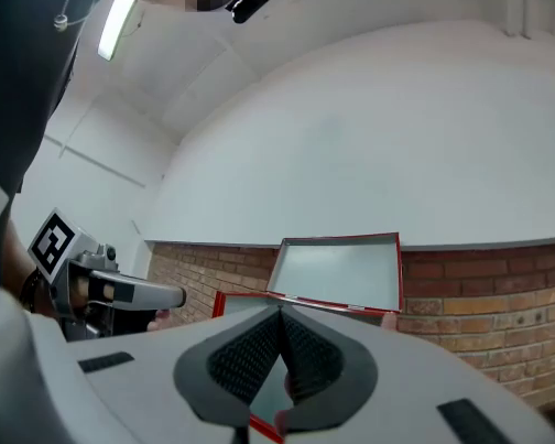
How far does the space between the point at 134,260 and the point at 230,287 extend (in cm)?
205.8

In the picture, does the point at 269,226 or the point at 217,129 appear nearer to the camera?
the point at 269,226

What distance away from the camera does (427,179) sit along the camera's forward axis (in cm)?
37.2

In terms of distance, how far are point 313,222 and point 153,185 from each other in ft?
8.947

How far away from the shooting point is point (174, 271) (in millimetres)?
1408

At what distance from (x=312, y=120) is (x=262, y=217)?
1.763 feet

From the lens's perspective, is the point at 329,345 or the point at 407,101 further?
the point at 407,101

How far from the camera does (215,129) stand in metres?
1.555

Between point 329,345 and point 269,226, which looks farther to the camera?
point 269,226

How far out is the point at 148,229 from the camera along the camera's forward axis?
197.3 centimetres

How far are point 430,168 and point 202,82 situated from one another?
232.1cm

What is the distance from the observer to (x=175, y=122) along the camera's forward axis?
2140 millimetres

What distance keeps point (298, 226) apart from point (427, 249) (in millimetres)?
413

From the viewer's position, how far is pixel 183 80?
4.964 feet

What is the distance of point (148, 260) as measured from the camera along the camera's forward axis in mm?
2083

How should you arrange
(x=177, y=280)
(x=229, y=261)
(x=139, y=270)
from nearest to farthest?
(x=229, y=261)
(x=177, y=280)
(x=139, y=270)

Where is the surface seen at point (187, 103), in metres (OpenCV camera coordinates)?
(-1.232, -1.592, 1.810)

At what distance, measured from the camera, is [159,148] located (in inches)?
90.03

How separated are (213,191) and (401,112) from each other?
1127 millimetres

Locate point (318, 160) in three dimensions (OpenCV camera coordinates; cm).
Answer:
(16.6, -25.0, 63.4)

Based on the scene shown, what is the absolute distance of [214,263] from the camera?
3.513 feet

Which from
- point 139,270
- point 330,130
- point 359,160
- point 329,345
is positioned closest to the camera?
point 329,345

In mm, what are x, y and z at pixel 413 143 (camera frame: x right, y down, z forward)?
(446, -257, 418)
